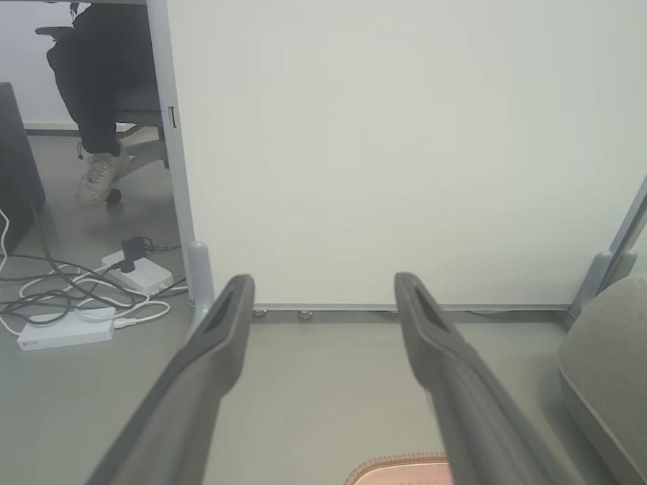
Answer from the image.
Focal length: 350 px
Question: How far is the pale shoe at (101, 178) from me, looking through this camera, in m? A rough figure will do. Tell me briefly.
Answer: Roughly 1.34 m.

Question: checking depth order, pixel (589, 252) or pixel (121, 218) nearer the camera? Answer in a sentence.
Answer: Pixel (589, 252) sits closer.

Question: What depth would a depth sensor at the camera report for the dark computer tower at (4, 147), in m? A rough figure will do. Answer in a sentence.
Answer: It's roughly 1.16 m from the lens.

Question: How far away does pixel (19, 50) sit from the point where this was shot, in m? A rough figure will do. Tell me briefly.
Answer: Approximately 2.24 m.

